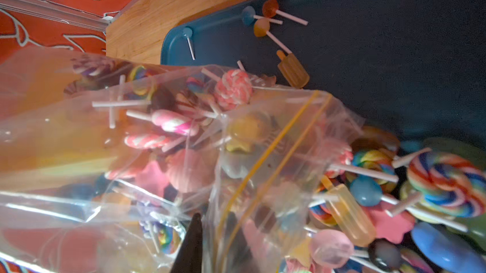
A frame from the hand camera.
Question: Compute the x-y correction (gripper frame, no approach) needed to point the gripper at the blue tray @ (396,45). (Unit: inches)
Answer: Move 4.3 inches to the right and 2.7 inches up.

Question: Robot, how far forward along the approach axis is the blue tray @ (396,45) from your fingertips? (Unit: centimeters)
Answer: Around 5.8 centimeters to go.

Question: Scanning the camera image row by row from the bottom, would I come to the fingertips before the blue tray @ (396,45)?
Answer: Yes.

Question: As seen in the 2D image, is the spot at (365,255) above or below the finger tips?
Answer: The spot at (365,255) appears below the finger tips in the 2D image.

